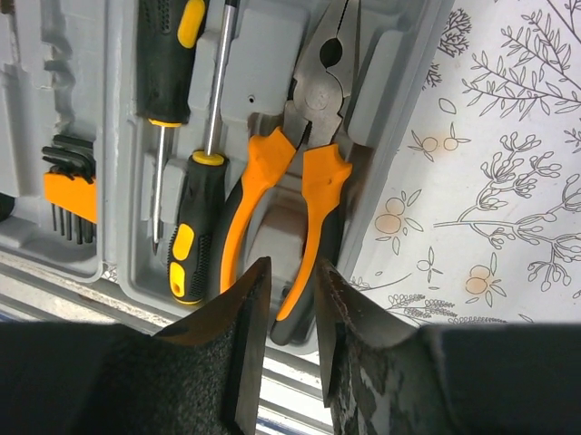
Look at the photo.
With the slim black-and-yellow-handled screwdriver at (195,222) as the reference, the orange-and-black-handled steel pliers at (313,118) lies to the right in the picture.
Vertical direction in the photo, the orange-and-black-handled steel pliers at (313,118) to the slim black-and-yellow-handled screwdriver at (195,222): down.
